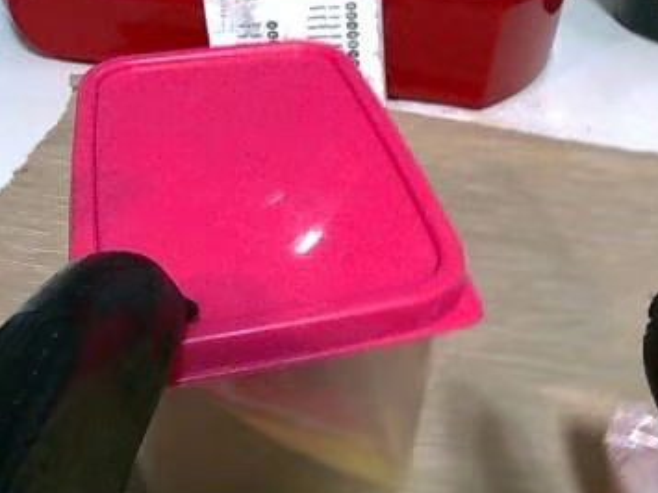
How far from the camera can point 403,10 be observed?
0.914ft

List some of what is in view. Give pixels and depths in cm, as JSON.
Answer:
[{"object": "pink lid", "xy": [253, 193], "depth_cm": 13.3}]

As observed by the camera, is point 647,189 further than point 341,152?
Yes

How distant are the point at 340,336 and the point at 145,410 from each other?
31mm

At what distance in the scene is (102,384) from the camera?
0.250ft

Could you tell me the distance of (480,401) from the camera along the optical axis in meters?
0.174

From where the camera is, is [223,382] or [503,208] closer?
[223,382]

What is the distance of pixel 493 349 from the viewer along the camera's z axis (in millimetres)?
188

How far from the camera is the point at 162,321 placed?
9.4 cm

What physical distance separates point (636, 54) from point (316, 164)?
0.941 feet

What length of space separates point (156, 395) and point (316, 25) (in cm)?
20.8

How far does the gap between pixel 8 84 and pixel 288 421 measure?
0.691ft

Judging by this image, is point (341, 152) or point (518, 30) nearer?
point (341, 152)

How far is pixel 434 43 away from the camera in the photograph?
286 millimetres

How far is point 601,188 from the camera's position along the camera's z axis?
260 mm

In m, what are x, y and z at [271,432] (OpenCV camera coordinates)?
(-0.010, 0.031, 0.127)

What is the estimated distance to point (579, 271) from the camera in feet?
0.720

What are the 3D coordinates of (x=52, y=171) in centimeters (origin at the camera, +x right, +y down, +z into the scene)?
(-8.5, -2.3, 23.3)
